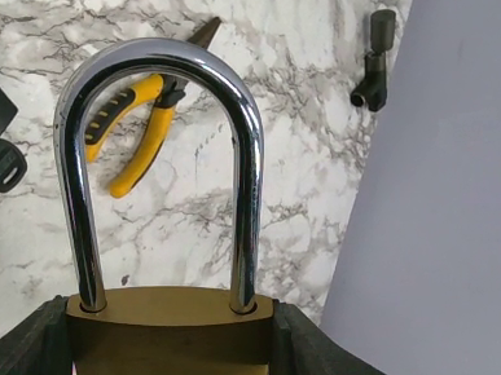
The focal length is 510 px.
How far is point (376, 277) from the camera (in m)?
0.76
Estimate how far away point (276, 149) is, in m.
0.53
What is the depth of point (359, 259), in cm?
77.4
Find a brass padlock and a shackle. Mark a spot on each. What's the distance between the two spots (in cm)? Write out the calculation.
Brass padlock: pixel (168, 357), depth: about 12.8 cm
Shackle: pixel (174, 57), depth: about 9.9 cm
Difference across the image: about 6.5 cm
Depth difference = 12.8 - 9.9 = 2.9 cm
Total distance = sqrt(difference across the image^2 + depth difference^2) = sqrt(6.5^2 + 2.9^2) = 7.1 cm
